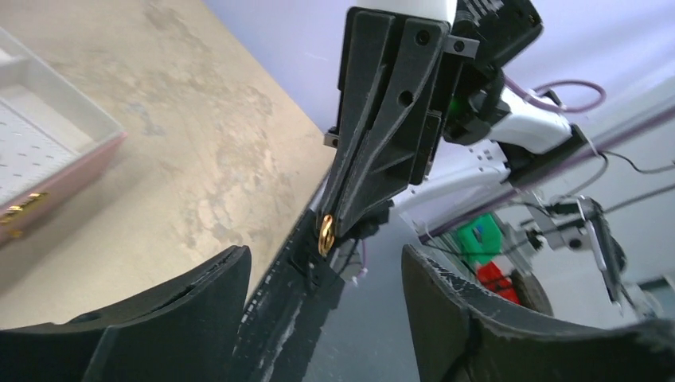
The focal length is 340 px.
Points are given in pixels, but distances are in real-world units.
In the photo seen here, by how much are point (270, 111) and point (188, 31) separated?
20.3cm

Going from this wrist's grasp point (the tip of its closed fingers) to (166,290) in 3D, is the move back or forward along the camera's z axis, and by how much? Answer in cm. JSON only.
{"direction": "back", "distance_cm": 5.7}

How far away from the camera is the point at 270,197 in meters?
0.570

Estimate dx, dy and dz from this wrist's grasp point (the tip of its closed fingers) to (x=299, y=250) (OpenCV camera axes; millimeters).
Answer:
(-61, 64, 399)

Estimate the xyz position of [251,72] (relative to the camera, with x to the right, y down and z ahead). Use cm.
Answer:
(-19.0, -25.2, 70.7)

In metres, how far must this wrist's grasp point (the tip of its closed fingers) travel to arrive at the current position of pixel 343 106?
0.085

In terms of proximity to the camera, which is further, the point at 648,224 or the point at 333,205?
the point at 648,224

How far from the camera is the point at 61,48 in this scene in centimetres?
42.9

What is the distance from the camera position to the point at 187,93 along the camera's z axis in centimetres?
54.9

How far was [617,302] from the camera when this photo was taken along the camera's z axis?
20.87 inches

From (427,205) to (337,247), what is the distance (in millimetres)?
336

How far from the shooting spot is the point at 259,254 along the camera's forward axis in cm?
49.6

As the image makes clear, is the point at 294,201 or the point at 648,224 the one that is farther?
the point at 648,224

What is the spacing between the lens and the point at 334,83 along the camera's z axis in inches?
29.80

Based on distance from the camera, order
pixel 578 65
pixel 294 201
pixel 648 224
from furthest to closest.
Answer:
pixel 648 224 > pixel 578 65 > pixel 294 201

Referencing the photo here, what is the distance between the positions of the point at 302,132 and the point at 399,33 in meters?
0.561

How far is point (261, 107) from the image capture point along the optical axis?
67.6 cm

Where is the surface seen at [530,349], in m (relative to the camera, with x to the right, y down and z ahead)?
(0.026, 0.022, 0.047)

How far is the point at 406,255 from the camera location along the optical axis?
0.442 feet

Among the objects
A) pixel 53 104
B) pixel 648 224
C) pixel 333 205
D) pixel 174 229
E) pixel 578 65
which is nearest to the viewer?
pixel 333 205

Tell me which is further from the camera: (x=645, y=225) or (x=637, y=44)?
(x=645, y=225)

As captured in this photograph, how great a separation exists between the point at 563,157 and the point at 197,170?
0.513 meters

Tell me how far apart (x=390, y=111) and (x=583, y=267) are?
2.918 meters

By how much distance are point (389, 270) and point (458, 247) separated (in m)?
0.368

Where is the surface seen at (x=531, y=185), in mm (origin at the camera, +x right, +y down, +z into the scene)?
(289, -14, 520)

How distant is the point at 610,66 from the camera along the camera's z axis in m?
0.665

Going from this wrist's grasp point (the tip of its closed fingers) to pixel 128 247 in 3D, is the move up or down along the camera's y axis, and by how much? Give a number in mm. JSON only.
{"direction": "down", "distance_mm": 33}
